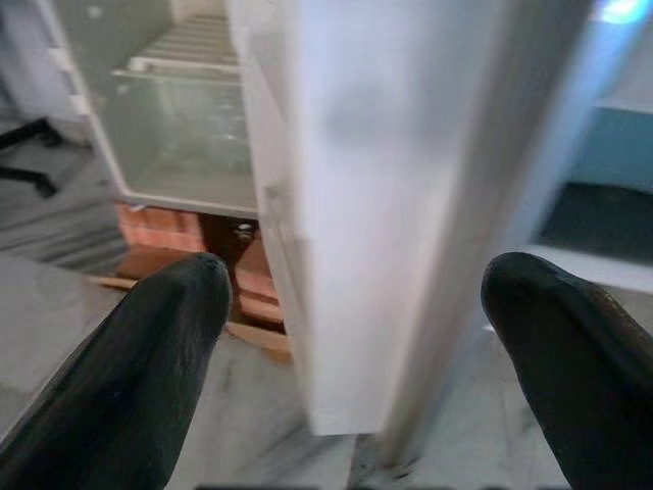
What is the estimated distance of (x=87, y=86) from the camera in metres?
0.698

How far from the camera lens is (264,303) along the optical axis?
82.9 centimetres

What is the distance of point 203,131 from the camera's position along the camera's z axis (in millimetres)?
855

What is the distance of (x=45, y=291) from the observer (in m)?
0.970

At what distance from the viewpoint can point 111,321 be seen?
0.222 feet

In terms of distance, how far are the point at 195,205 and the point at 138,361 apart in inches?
33.00

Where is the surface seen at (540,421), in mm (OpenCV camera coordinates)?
(41, 35, 81)

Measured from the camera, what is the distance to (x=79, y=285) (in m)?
0.987

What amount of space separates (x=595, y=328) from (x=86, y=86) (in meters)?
0.826

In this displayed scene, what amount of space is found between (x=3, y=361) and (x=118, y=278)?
0.893 feet

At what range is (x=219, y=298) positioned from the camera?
9.8cm

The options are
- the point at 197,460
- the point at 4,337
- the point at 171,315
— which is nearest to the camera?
the point at 171,315

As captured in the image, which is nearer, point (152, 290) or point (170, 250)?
point (152, 290)

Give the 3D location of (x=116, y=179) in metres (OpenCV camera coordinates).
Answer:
(-0.434, -0.133, 0.841)

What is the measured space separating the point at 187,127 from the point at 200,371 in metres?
0.860

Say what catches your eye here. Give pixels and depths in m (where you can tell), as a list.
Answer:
- wire shelf (189, 67)
- bricks (167, 230): 0.941 m

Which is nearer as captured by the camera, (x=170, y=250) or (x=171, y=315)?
(x=171, y=315)

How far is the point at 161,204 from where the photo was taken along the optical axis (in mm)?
870
